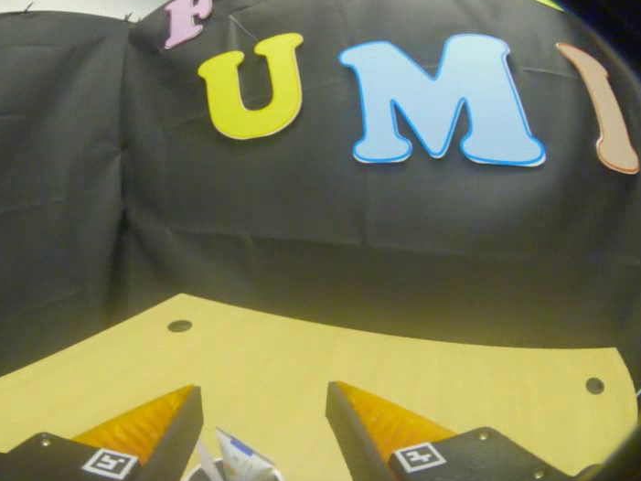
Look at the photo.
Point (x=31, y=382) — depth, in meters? 0.243 meters
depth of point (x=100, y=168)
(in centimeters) 69.7 centimeters
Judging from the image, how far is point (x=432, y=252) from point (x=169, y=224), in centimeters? 68.7 centimeters
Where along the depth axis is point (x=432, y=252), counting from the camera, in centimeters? 49.2 centimeters
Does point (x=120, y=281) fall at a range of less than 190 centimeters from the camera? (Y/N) Y
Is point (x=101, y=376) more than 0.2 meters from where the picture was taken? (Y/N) Y
